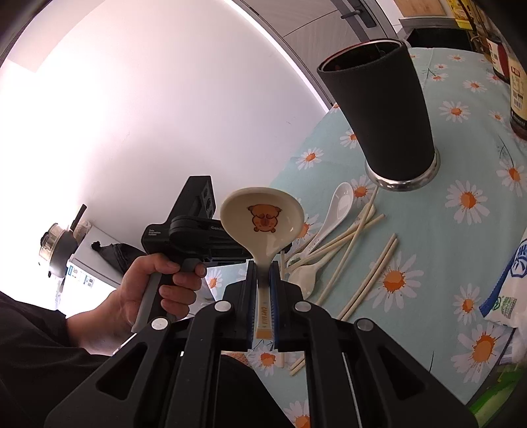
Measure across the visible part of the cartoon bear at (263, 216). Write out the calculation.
True size ≈ 1.5 cm
Edge pixels: (263, 232), (264, 204)
Apparent size = √((264 − 263)² + (232 − 204)²) = 28 px
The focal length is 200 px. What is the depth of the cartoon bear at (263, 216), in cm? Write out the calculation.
Distance from the camera = focal length × true size ÷ apparent size = 200 × 1.5 ÷ 28 = 10.7 cm
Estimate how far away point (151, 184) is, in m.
1.216
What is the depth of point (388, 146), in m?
0.173
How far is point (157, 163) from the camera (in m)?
1.191
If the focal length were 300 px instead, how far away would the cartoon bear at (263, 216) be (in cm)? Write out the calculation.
Distance from the camera = focal length × true size ÷ apparent size = 300 × 1.5 ÷ 28 = 16.1 cm
